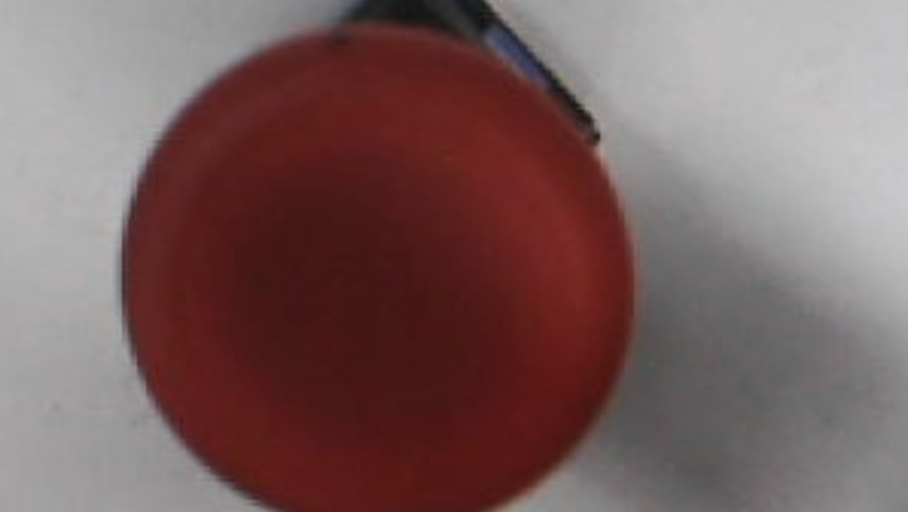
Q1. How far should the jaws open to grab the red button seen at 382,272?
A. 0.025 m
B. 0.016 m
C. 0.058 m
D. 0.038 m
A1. D.

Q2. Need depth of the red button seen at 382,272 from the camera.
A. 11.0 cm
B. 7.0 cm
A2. A.

